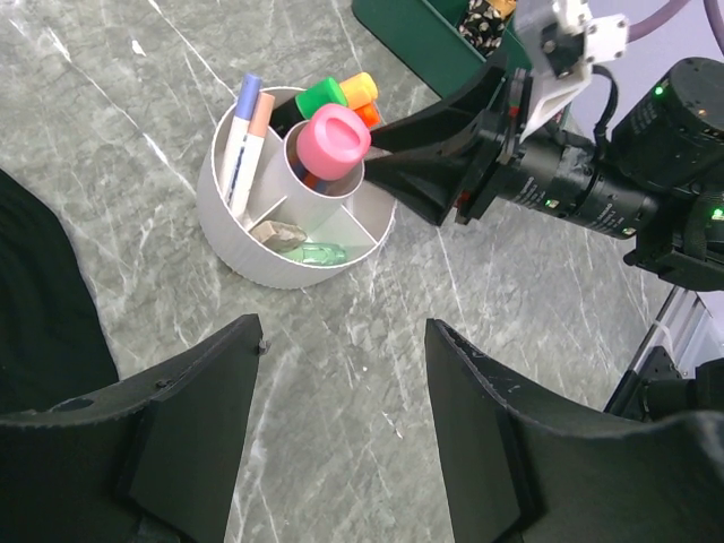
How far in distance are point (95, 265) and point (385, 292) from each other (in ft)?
0.845

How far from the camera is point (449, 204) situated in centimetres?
32.3

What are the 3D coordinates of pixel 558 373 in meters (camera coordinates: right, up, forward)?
(0.246, -0.124, 0.549)

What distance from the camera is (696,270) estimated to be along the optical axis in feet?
0.957

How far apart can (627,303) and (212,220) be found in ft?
2.043

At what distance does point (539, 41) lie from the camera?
0.751 ft

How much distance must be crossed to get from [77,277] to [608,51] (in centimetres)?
36.0

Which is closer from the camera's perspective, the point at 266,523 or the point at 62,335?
the point at 62,335

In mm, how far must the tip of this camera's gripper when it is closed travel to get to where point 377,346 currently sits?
289

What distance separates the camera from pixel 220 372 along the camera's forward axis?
0.350ft

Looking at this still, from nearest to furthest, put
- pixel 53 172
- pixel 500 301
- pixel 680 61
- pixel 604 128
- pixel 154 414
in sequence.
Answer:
1. pixel 154 414
2. pixel 680 61
3. pixel 604 128
4. pixel 53 172
5. pixel 500 301

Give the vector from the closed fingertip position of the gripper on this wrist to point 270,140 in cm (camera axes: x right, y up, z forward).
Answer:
(-6.0, 11.5, 17.4)

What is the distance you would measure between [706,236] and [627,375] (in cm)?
40.1

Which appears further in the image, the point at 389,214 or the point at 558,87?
the point at 389,214

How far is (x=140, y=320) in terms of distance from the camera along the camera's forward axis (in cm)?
33.7

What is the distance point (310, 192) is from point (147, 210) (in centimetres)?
15.0

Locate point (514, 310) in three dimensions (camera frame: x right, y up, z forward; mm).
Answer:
(188, -44, 541)

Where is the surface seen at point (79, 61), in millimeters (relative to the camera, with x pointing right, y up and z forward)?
(-234, 178, 366)

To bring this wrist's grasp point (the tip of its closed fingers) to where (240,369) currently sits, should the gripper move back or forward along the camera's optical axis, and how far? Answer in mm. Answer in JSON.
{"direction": "back", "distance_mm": 25}

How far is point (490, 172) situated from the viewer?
0.288m

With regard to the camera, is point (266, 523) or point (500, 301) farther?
point (500, 301)

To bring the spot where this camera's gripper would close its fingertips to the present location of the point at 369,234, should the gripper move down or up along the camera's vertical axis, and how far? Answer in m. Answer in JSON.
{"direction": "up", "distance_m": 0.049}

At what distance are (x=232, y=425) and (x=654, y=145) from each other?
0.874 ft

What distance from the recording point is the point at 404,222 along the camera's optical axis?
492mm

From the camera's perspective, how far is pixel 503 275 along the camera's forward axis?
0.549 metres

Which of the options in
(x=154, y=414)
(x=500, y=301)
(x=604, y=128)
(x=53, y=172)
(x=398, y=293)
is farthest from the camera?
(x=500, y=301)

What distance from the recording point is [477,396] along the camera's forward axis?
0.084 meters
